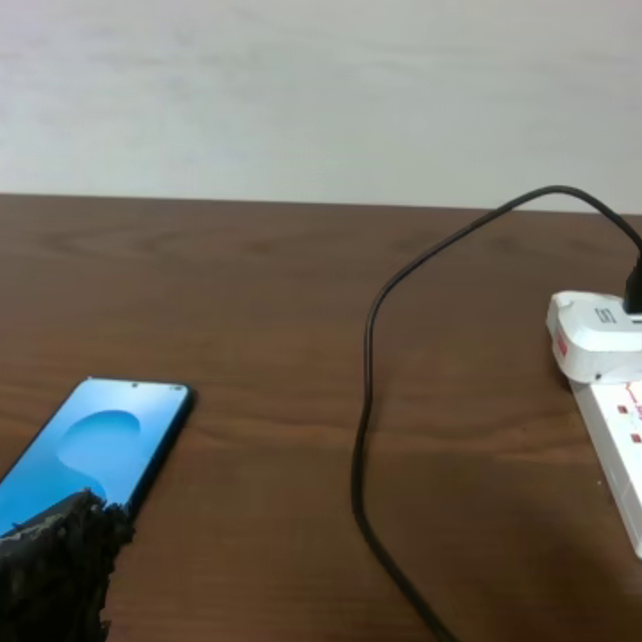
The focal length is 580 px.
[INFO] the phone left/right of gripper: left
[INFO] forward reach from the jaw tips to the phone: 0.190 m
